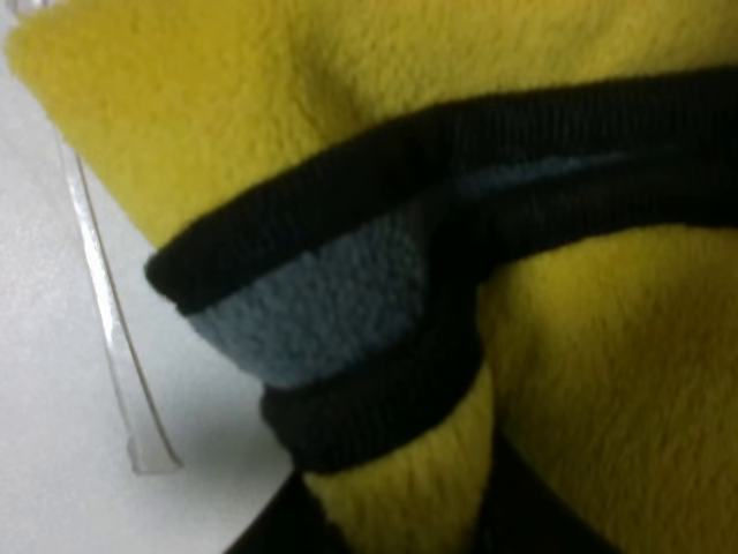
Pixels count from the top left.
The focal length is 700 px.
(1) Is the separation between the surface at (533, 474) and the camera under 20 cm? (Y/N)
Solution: Y
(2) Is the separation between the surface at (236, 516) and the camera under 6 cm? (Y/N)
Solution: N
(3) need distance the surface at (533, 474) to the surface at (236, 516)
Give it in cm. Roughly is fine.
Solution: Just about 6 cm.
